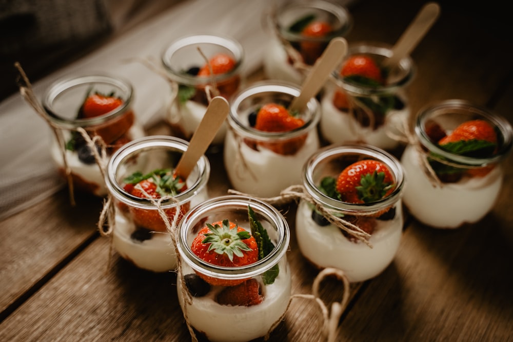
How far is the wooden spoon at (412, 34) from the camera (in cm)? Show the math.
Edges: (437, 3), (389, 66)
True span across the line of sight ≈ 5.8 cm
Span in the image = √((437 − 389)² + (66 − 3)²) = 79 px
Focal length ≈ 640 px
Distance = focal length × true span ÷ span in the image = 640 × 5.8 ÷ 79 = 47.0 cm
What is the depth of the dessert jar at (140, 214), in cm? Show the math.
Edges: (157, 136), (157, 272)
True span across the line of sight ≈ 8.4 cm
Span in the image = 272 − 136 = 136 px
Distance = focal length × true span ÷ span in the image = 640 × 8.4 ÷ 136 = 39.5 cm
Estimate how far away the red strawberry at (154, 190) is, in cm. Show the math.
Edges: (123, 187), (187, 187)
True span across the line of sight ≈ 3.9 cm
Span in the image = 187 − 123 = 64 px
Distance = focal length × true span ÷ span in the image = 640 × 3.9 ÷ 64 = 39.0 cm
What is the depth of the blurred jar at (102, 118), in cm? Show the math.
Edges: (56, 81), (104, 195)
True span across the line of sight ≈ 8.7 cm
Span in the image = √((104 − 56)² + (195 − 81)²) = 124 px
Distance = focal length × true span ÷ span in the image = 640 × 8.7 ÷ 124 = 44.9 cm
